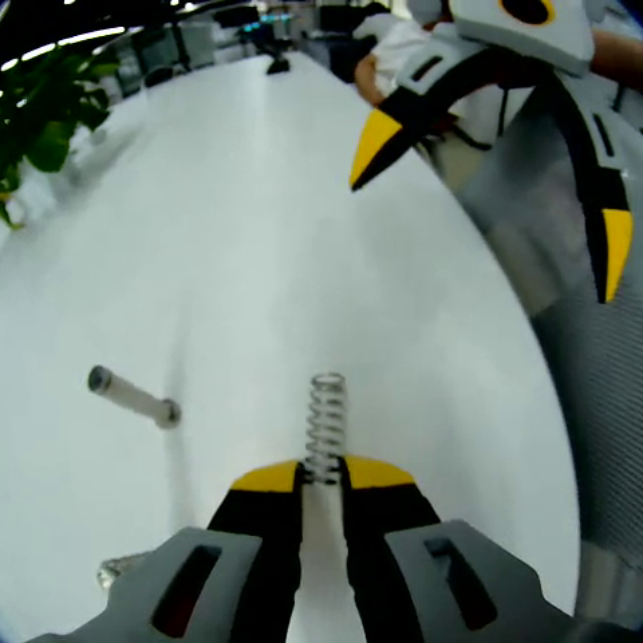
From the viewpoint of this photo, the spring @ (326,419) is 13 cm away.
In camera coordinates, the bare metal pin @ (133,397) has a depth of 10 cm.
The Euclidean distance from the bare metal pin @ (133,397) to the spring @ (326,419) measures 9 cm.
